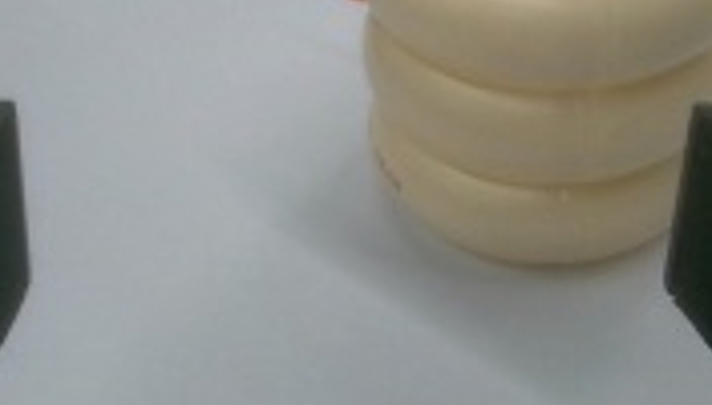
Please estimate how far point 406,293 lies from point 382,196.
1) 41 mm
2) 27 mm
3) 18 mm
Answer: 1
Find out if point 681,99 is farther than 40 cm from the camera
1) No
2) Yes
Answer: 1
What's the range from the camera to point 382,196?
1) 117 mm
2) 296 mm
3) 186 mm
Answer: 2
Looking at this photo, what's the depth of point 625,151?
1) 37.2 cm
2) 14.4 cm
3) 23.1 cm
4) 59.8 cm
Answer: 3
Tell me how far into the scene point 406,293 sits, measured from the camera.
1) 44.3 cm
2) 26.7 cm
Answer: 2
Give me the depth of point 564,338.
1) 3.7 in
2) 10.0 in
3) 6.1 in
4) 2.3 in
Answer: 2
